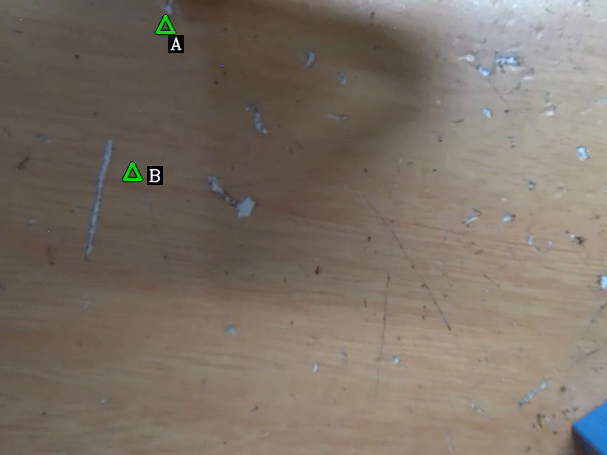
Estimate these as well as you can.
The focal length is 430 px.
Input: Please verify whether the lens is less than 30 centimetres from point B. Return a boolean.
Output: True
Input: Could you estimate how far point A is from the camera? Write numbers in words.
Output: Thirteen centimetres
